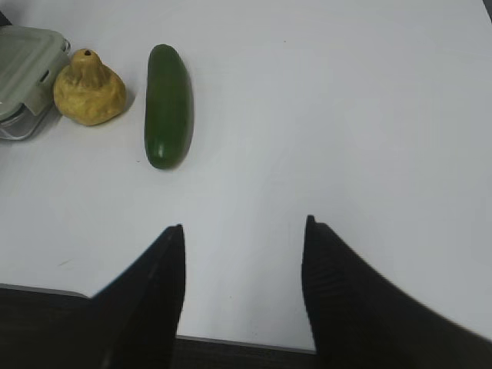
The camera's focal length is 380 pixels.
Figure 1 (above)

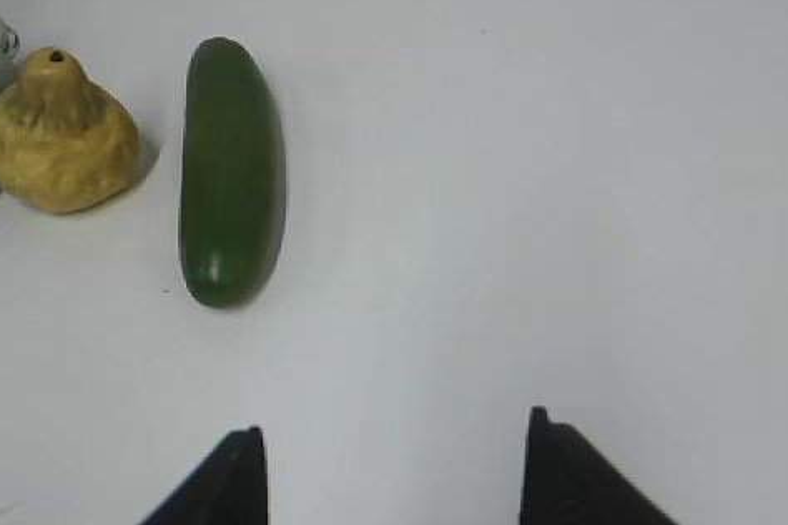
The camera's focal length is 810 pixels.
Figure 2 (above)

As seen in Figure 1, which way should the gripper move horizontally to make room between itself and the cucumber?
right
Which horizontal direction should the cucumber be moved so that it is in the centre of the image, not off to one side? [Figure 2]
right
